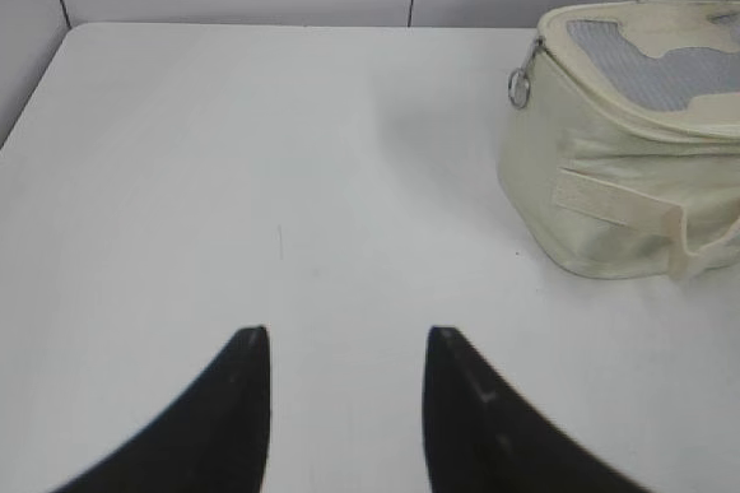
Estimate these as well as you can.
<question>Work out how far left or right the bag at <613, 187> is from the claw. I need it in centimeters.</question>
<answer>With respect to the gripper tips, the lateral displacement of the bag at <613, 187> is 17.8 centimeters right.</answer>
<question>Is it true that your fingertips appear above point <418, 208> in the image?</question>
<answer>No.</answer>
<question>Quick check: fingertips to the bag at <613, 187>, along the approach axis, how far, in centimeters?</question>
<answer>Projected onto the approach axis, the distance from the fingertips to the bag at <613, 187> comes to 28.7 centimeters.</answer>
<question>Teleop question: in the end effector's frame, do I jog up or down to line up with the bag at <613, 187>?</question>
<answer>To aim directly at the bag at <613, 187>, the end effector must shift, in its own frame, down.</answer>
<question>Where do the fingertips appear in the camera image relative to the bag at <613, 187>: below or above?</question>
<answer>The fingertips appear below the bag at <613, 187> in the camera image.</answer>
